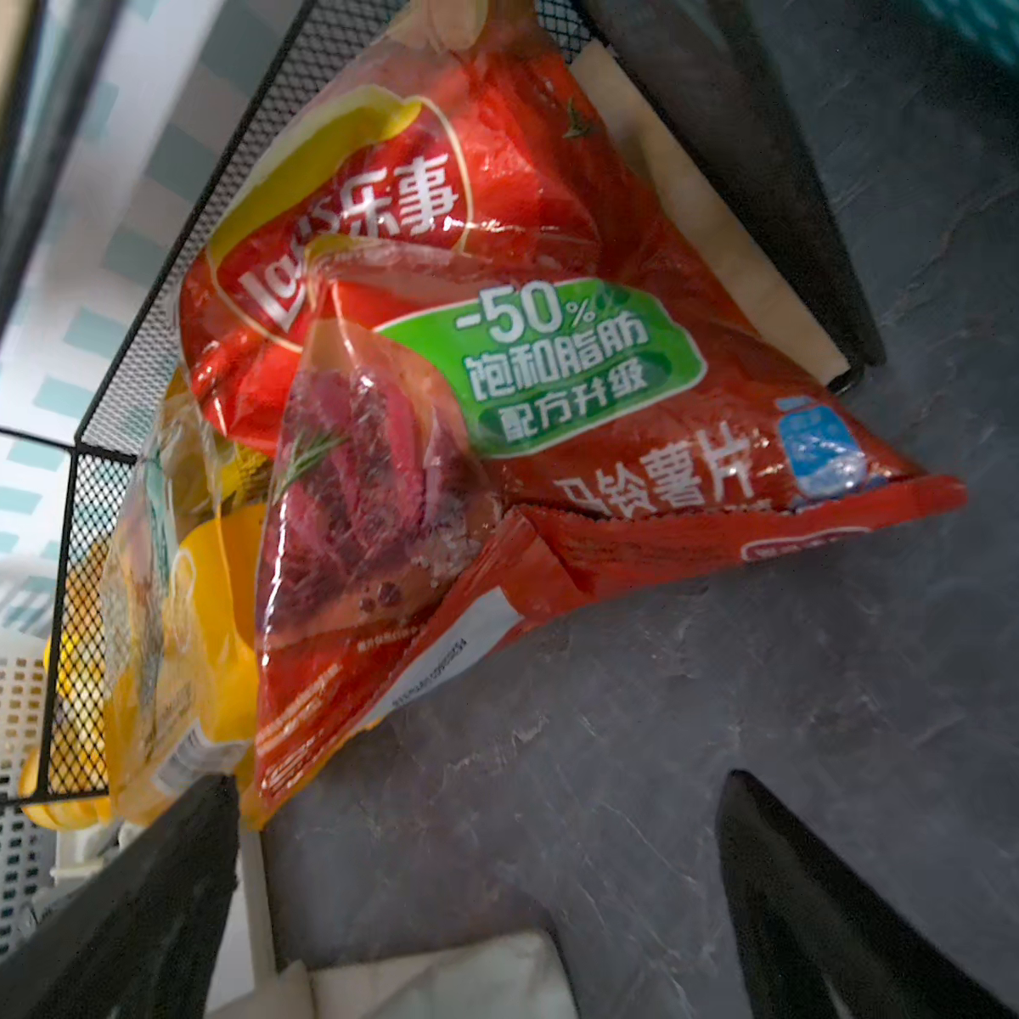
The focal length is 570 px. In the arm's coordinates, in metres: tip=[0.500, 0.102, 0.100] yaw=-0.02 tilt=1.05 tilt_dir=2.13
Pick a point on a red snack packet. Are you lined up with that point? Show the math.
Red snack packet: pixel (515, 397)
Spot straight below the gripper: (690, 769)
Error right in the image ≈ 0.009 m, ignoring height (the point only appears left of the landing spot because of the viewpoint)
Error up in the image ≈ 0.070 m
Image right, in the arm's axes = (cos(yaw), sin(yaw)) = (cos(-0.02), sin(-0.02)) = (1.000, -0.020)
Image up, in the arm's axes = (-sin(yaw), cos(yaw)) = (0.020, 1.000)
Move = error right × image right + error up × image up = 0.009 × (1.000, -0.020) + 0.070 × (0.020, 1.000) = (0.010, 0.070) m
Goal = tip + move = (0.500, 0.102) + (0.010, 0.070) = (0.510, 0.172) m
Distance to move = √(0.010² + 0.070²) = 0.071 m
Lined up (within 0.02 m)? 0.071 ≥ 0.02, so no
